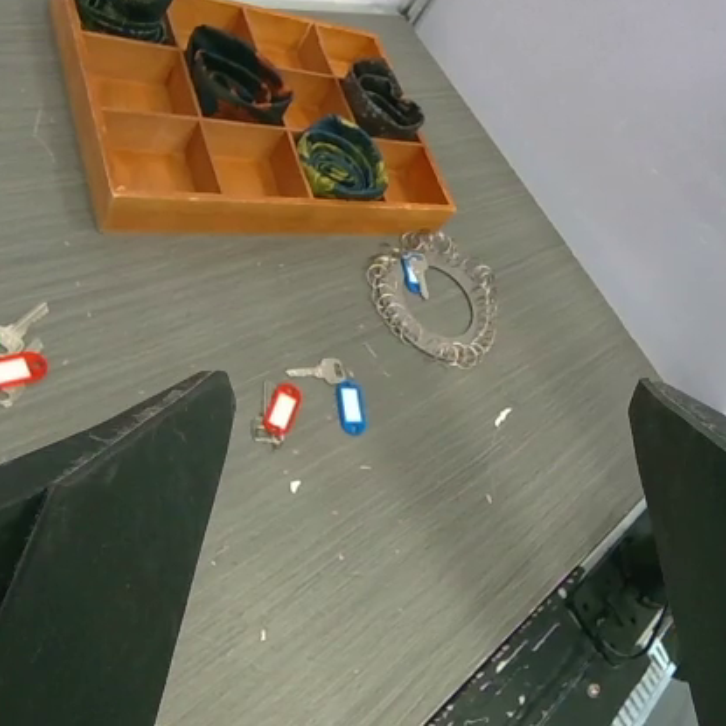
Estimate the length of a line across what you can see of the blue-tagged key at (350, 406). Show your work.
Actual span ≈ 4.7 cm
Edges: (347, 380), (355, 434)
Apparent span = √((355 - 347)² + (434 - 380)²) = 55 px
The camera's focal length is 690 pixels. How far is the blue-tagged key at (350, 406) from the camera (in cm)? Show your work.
Depth = focal length × actual span / apparent span = 690 × 4.7 / 55 = 59.0 cm
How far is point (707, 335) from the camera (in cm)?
88.0
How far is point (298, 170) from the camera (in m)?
0.633
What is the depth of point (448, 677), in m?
0.508
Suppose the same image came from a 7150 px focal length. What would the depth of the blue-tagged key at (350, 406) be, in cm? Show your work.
Depth = focal length × actual span / apparent span = 7150 × 4.7 / 55 = 611.0 cm
